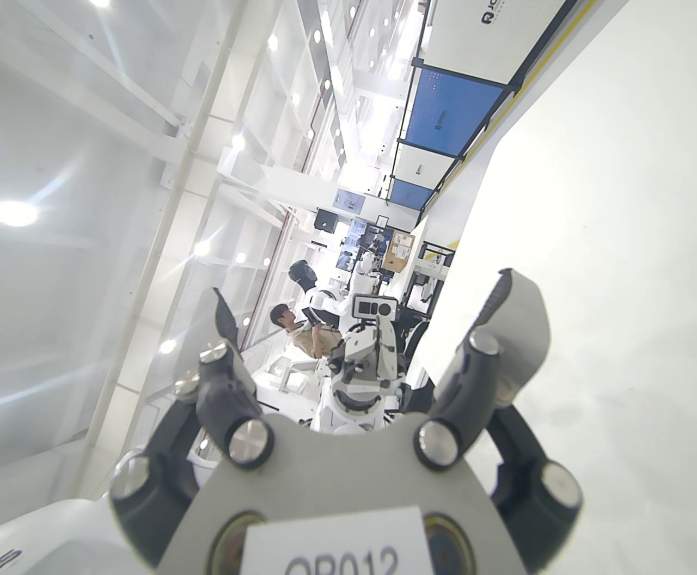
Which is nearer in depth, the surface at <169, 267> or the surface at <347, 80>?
The surface at <169, 267>.
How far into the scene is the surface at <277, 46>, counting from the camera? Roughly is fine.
3.7 metres.
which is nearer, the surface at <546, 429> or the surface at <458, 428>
The surface at <458, 428>.
